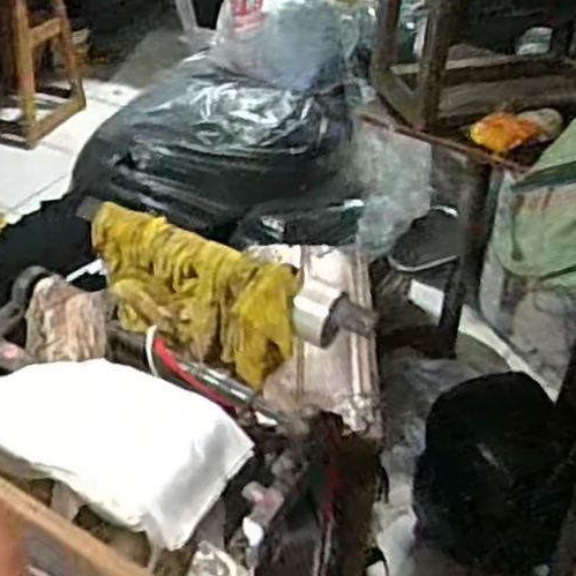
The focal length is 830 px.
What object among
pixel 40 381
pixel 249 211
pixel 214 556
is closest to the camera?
pixel 214 556

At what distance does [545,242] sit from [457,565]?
78.2 centimetres

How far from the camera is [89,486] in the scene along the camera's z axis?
909 millimetres

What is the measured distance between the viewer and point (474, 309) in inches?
91.39

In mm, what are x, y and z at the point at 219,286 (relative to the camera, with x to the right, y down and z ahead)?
(-97, -3, 1161)

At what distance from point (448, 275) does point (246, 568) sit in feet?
4.176

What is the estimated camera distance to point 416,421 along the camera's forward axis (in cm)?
206.0

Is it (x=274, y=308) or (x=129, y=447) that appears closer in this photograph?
(x=129, y=447)

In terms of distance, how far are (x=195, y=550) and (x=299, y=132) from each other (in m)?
1.057

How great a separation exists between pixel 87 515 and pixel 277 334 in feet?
1.126

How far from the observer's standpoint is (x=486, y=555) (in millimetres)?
1740

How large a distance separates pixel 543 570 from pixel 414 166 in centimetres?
88.2

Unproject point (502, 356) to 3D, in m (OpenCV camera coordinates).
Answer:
(0.571, 0.177, 2.327)

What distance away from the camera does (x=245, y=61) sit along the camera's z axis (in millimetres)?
1810

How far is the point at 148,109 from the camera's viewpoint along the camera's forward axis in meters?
1.789

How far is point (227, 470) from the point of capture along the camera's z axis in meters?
1.005

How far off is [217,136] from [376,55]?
0.381m

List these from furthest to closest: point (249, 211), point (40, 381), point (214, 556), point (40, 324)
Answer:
point (249, 211) > point (40, 324) > point (40, 381) > point (214, 556)

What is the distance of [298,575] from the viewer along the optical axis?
5.349 ft

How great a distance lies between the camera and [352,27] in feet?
6.510

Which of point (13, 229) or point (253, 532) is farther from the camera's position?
point (13, 229)

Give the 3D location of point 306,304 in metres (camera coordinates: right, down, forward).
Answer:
(0.023, 0.020, 1.133)

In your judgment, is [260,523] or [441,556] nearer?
[260,523]
